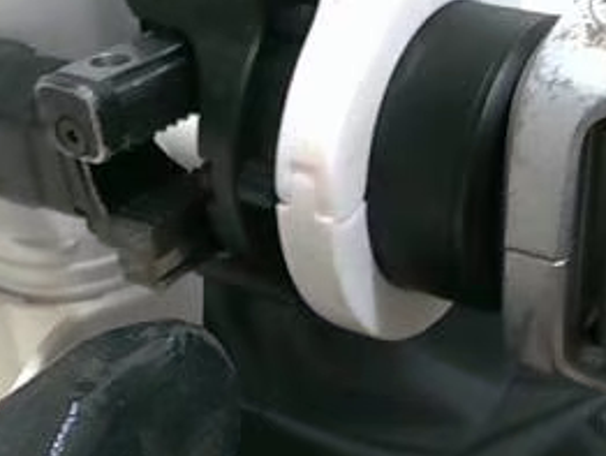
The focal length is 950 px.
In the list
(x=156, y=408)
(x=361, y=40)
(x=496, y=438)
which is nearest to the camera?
(x=156, y=408)

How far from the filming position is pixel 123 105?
0.136 metres

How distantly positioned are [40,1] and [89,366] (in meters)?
0.120

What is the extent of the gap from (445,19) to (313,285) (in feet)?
0.140

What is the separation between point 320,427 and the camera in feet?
0.655

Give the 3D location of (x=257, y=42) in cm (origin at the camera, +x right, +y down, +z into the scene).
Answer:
(-0.6, -2.6, 13.5)

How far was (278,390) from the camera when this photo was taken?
208 millimetres

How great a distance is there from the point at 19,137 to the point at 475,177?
78 mm

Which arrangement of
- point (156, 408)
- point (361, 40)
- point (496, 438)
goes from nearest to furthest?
point (156, 408) < point (361, 40) < point (496, 438)

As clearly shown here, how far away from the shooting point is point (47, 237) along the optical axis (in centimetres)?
18.7

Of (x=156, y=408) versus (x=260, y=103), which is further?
(x=260, y=103)

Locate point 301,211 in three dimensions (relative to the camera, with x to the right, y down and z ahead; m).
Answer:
(0.000, -0.002, 0.131)

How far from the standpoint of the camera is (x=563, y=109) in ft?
0.373

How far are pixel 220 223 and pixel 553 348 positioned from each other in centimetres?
5.6

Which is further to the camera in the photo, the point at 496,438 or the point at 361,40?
the point at 496,438

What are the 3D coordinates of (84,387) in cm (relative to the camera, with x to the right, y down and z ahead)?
(-1.7, 1.3, 7.8)

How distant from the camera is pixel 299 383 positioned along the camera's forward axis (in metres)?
0.210

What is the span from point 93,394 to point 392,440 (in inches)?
5.12

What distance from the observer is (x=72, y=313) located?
0.197 m

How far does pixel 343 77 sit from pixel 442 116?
0.014 m

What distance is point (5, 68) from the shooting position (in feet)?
0.542

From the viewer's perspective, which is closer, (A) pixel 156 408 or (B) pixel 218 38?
(A) pixel 156 408

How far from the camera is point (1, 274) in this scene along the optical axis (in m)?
0.194
